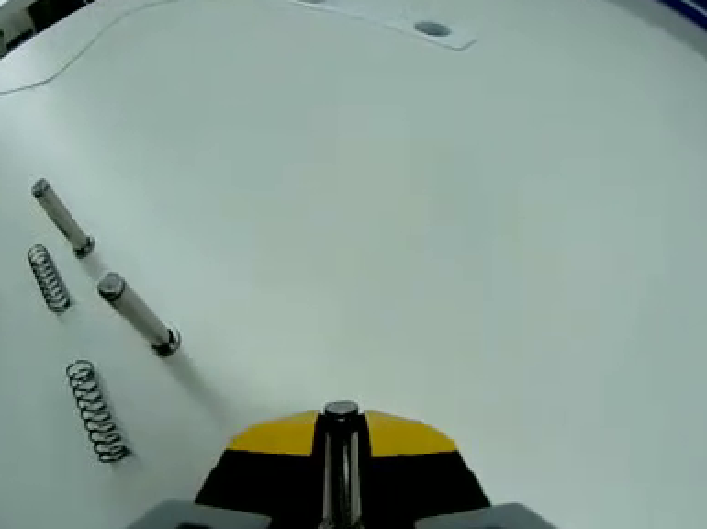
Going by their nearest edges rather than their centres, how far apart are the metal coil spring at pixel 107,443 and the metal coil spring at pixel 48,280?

37 millimeters.

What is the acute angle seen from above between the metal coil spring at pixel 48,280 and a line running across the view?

38°.

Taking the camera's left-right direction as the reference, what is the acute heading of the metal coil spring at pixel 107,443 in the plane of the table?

51°.

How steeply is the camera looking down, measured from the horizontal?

58°.

